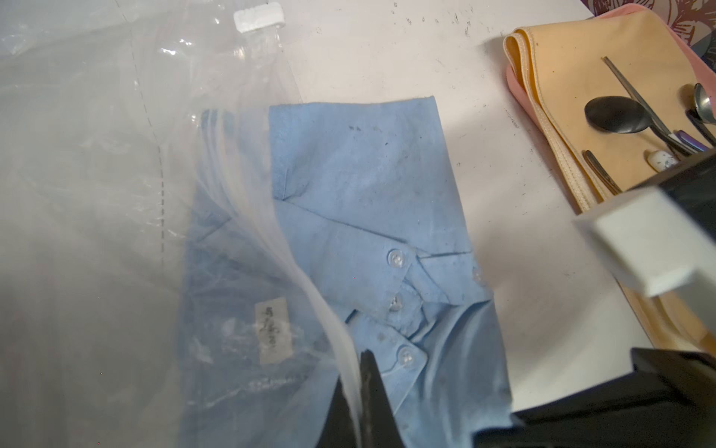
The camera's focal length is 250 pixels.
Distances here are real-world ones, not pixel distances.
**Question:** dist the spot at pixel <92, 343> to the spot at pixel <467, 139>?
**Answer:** About 31.0 centimeters.

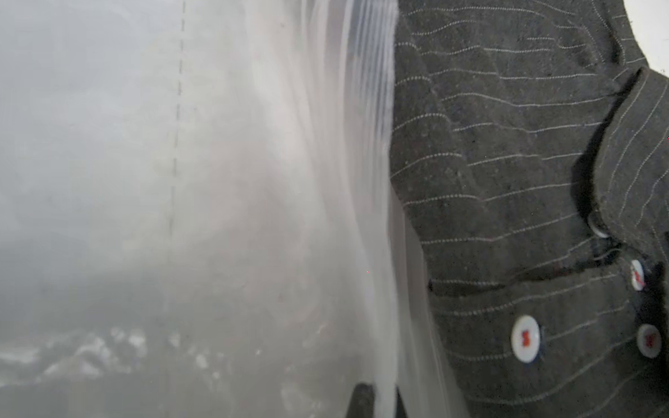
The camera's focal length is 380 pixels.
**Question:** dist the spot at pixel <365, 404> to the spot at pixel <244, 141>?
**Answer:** About 9.2 centimeters.

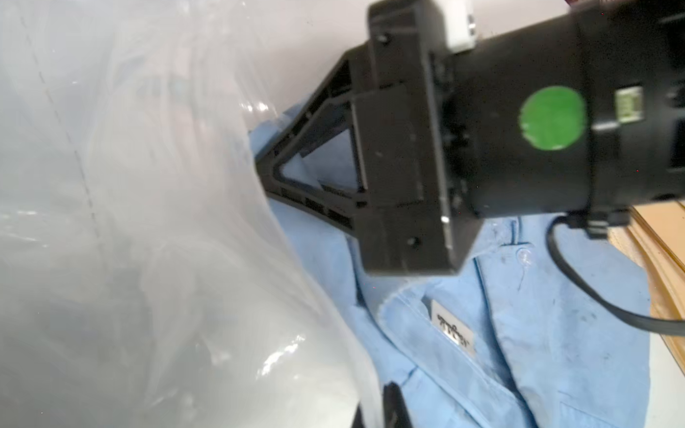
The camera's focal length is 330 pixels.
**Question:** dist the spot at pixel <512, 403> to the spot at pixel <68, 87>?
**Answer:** About 29.2 centimeters.

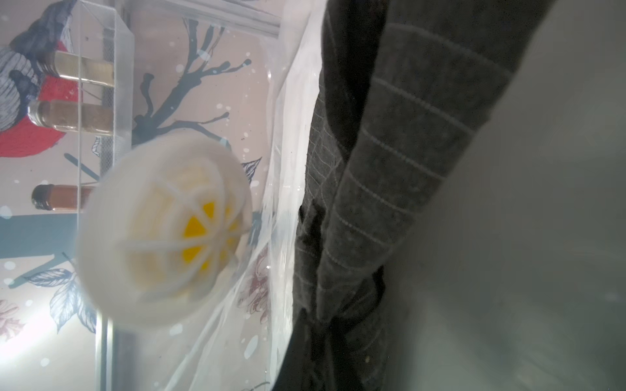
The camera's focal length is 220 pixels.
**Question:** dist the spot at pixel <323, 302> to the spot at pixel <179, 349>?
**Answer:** About 68.7 centimeters.

